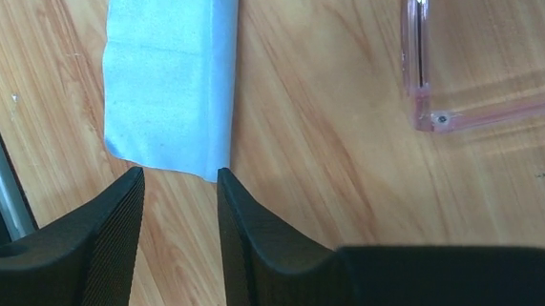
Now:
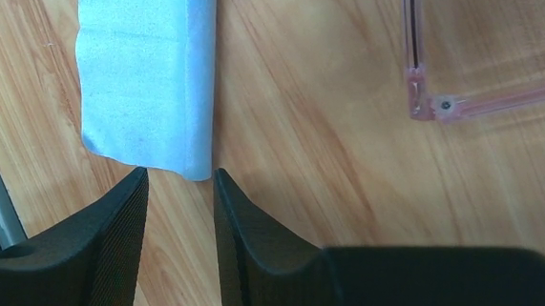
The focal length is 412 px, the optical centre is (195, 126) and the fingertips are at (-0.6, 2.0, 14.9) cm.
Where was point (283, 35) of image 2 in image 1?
[298, 55]
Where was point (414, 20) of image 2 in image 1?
[421, 47]
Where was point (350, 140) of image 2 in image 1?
[354, 147]
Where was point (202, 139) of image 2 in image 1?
[222, 145]
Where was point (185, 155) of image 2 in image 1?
[206, 159]
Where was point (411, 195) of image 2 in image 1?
[406, 196]
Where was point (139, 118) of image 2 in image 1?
[161, 125]
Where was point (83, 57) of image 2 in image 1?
[109, 68]
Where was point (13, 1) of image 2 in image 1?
[41, 13]
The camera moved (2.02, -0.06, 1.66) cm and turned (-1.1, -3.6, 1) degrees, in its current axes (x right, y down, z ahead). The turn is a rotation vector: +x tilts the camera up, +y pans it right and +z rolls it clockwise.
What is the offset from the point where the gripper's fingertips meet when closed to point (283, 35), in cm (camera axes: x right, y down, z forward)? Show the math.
Same point in image 1: (298, 55)
Lens distortion: small
Without the rotation = (298, 55) rotated by (1.1, 3.6, -1) degrees = (325, 43)
Parallax in x = 325 − 283 = 42 px
Pixels from centre = 325 − 195 = 130 px
Depth = (focal length × move right − pixels from centre × move ahead) / parallax = (412 × 2.02 − 130 × 1.66) / 42 = (832.24 − 215.8) / 42 = 616.44 / 42 = 14.7 cm
Right of the camera = (x − centre x) × depth / focal length = (283 − 195) × 14.7 / 412 = 3.1 cm
Down from the camera = (y − centre y) × depth / focal length = (35 − 126) × 14.7 / 412 = -3.2 cm
From the fingertips = (right, down, depth) − fingertips = (3.1, -3.2, 14.7) − (-0.6, 2.0, 14.9) = (3.7, -5.2, -0.2) cm
If I closed now, would that point be between the fingertips? no
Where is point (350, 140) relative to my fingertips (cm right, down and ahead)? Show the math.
Same point in image 1: (354, 147)
Lens distortion: small
Without the rotation = (354, 147) rotated by (1.1, 3.6, -1) degrees = (385, 136)
Parallax in x = 385 − 350 = 35 px
Pixels from centre = 385 − 195 = 190 px
Depth = (focal length × move right − pixels from centre × move ahead) / parallax = (412 × 2.02 − 190 × 1.66) / 35 = (832.24 − 315.4) / 35 = 516.84 / 35 = 14.8 cm
Right of the camera = (x − centre x) × depth / focal length = (350 − 195) × 14.8 / 412 = 5.6 cm
Down from the camera = (y − centre y) × depth / focal length = (140 − 126) × 14.8 / 412 = 0.5 cm
From the fingertips = (right, down, depth) − fingertips = (5.6, 0.5, 14.8) − (-0.6, 2.0, 14.9) = (6.2, -1.5, -0.1) cm
If I closed now, would that point be between the fingertips? no
